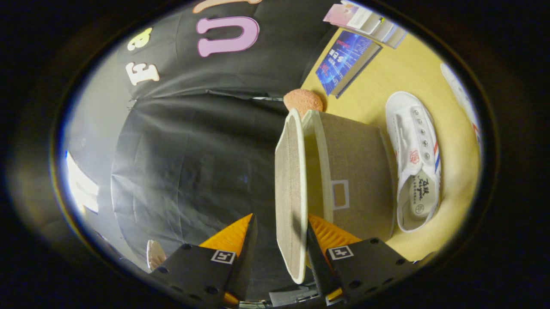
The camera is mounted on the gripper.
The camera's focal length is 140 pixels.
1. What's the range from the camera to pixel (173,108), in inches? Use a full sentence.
The range from the camera to pixel (173,108) is 26.9 in.
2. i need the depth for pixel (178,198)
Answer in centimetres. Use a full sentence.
Seen from the camera, pixel (178,198) lies at a depth of 52.2 cm.
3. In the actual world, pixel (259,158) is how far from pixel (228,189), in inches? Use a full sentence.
The Euclidean distance from pixel (259,158) to pixel (228,189) measures 9.2 in.
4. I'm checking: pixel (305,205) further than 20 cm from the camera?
nope
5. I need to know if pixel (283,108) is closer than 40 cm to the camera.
nope
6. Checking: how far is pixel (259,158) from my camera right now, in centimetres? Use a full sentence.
From where the picture was taken, pixel (259,158) is about 69.8 cm away.
